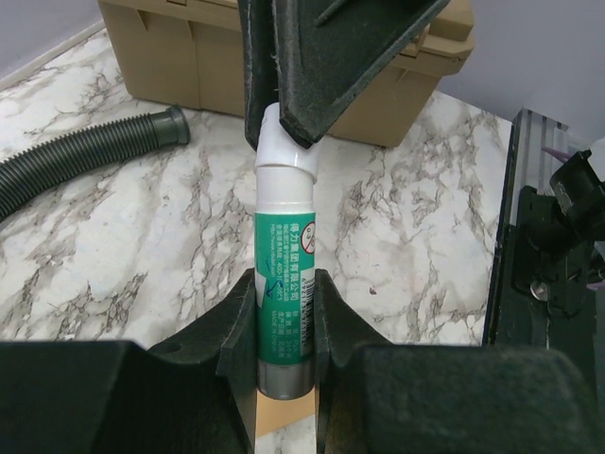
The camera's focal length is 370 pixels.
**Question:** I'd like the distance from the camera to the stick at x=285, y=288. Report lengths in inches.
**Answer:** 4.4 in.

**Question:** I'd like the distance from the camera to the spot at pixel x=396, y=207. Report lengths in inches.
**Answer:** 20.5 in.

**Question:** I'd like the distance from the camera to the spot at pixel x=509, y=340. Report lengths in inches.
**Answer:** 17.3 in.

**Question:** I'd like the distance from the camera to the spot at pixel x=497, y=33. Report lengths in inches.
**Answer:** 24.3 in.

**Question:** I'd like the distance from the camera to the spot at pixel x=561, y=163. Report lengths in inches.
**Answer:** 25.1 in.

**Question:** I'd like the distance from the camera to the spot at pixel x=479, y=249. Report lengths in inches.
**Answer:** 19.9 in.

